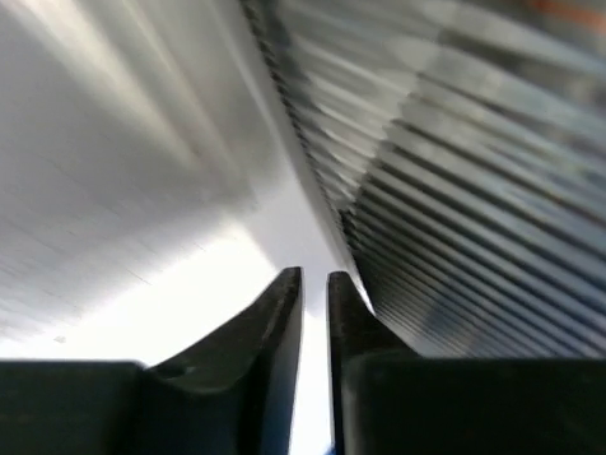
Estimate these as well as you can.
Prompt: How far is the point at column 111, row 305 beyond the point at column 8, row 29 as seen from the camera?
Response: 5.5 cm

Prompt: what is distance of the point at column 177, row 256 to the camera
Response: 15.6 cm

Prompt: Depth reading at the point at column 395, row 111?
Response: 12.8 cm

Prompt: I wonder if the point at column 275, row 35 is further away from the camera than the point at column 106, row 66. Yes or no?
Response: yes

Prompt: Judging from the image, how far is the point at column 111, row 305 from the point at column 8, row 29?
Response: 7.9 cm

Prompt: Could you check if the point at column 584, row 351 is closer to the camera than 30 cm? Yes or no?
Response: yes

